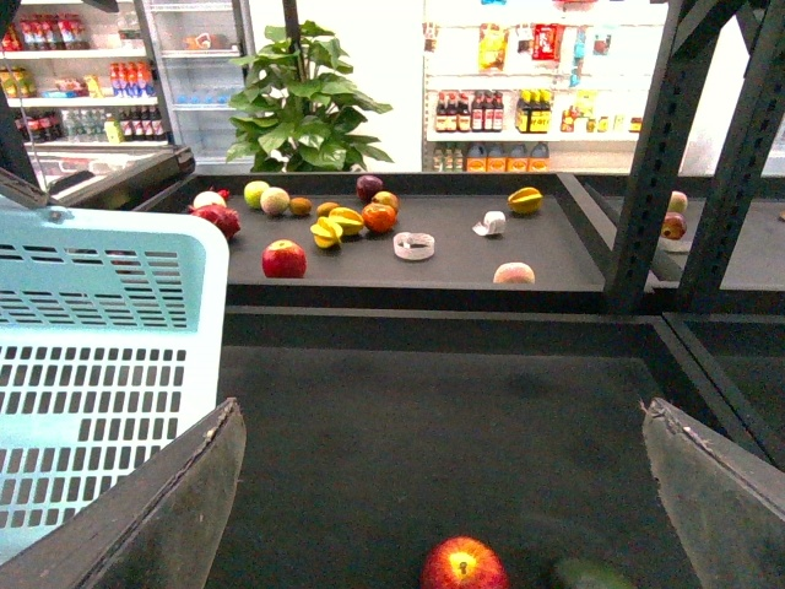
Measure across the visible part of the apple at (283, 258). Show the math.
Physical span ≈ 9.1 cm
Opposite edges: (261, 258), (306, 258)
Apparent span = 306 - 261 = 45 px
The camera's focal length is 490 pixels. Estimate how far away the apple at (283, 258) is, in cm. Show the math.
Distance = focal length × physical span / apparent span = 490 × 9.1 / 45 = 99.1 cm
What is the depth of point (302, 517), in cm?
56.0
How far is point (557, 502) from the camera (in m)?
0.570
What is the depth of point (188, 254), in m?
0.395
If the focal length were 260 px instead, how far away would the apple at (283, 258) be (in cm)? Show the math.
Distance = focal length × physical span / apparent span = 260 × 9.1 / 45 = 52.6 cm
